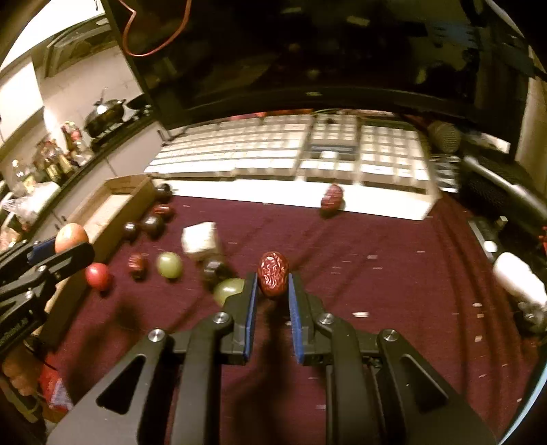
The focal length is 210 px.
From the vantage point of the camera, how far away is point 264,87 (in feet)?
0.89

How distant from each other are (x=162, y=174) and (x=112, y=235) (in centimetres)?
12.8

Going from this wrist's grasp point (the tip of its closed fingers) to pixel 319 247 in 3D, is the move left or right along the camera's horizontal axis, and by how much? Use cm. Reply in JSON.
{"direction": "right", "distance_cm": 3.7}

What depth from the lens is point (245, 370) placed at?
0.11m

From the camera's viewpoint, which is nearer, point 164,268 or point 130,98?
point 164,268

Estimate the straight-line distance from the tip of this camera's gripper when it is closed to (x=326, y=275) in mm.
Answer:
43

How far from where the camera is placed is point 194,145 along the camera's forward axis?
1.024 feet

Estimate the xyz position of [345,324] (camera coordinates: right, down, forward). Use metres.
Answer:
(0.029, 0.039, 0.072)

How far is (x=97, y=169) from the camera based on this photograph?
2.362 ft

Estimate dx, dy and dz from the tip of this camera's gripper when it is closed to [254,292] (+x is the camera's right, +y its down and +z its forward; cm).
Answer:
(-0.9, -0.4, -3.2)

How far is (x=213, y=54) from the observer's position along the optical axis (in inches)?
9.48

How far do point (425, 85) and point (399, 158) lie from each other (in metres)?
0.13

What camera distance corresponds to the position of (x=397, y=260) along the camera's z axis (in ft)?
0.45

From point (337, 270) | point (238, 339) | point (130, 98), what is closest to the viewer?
point (238, 339)

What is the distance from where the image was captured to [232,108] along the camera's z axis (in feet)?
1.06

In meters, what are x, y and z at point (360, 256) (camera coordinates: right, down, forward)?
(0.068, 0.024, 0.150)

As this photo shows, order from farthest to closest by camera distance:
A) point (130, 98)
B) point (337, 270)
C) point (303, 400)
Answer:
point (130, 98) > point (337, 270) > point (303, 400)

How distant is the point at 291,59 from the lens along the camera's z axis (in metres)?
0.22

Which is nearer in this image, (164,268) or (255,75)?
(164,268)

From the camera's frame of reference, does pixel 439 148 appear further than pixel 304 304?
Yes

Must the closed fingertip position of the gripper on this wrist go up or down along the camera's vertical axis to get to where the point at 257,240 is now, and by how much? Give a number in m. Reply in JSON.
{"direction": "up", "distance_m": 0.024}

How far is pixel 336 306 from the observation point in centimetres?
12.8

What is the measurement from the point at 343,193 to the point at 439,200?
10.6cm

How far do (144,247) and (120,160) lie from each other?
3.073ft

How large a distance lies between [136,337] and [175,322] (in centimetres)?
4.5

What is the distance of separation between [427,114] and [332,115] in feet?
0.47

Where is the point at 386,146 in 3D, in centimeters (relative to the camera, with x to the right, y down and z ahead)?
(12.8, -8.8, 19.7)
